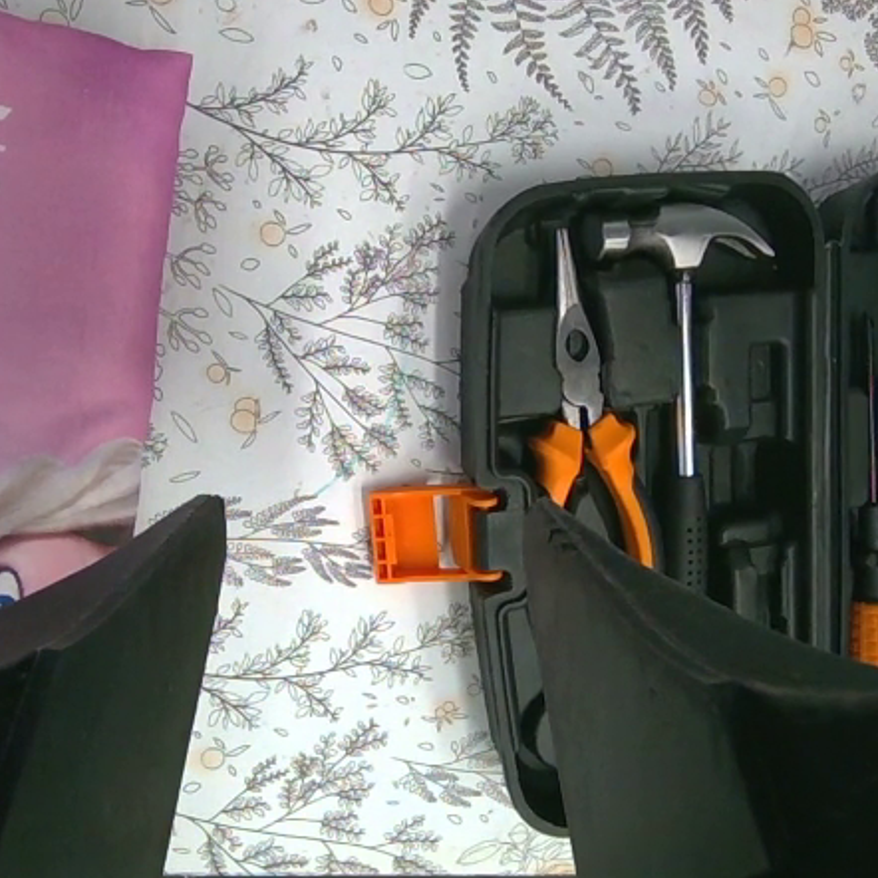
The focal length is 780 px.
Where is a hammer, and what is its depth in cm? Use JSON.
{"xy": [678, 237], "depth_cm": 29.3}
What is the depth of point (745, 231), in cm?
29.6
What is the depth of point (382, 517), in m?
0.30
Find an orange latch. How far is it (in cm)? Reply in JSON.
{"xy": [406, 515], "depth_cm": 30.0}
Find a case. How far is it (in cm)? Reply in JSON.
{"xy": [779, 368], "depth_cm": 30.9}
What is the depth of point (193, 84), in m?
0.27
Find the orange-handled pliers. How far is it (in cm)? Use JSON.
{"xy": [590, 436], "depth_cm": 29.4}
